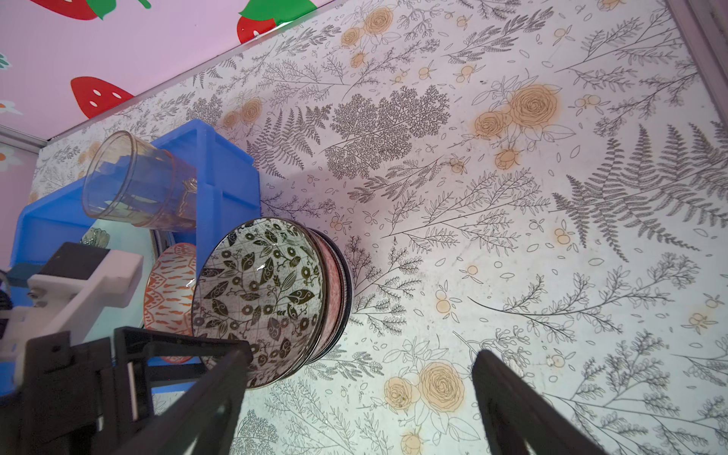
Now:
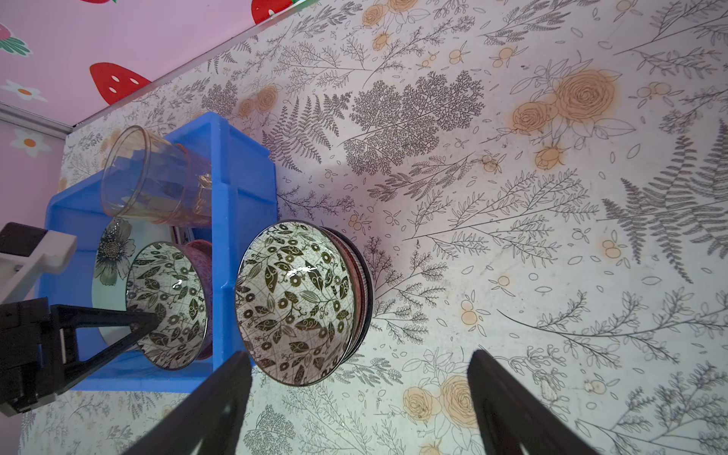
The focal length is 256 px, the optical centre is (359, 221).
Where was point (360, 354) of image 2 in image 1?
[342, 349]
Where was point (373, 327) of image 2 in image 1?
[355, 322]
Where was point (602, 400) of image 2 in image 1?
[562, 373]
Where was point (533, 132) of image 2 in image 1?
[492, 137]
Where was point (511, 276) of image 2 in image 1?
[479, 266]
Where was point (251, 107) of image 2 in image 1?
[236, 118]
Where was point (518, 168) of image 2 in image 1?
[481, 168]
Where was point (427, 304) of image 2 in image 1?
[405, 296]
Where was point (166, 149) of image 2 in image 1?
[152, 153]
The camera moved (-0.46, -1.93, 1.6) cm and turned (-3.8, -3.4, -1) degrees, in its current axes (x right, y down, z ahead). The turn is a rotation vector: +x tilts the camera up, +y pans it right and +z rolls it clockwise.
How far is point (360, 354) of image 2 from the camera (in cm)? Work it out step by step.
Match in image 1: (342, 349)
Lens distortion: small, but non-square pixels can throw off triangulation
Estimated depth: about 26.3 cm
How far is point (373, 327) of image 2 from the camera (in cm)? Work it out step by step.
Match in image 1: (355, 322)
Lens distortion: small, but non-square pixels can throw off triangulation
Estimated depth: about 26.2 cm
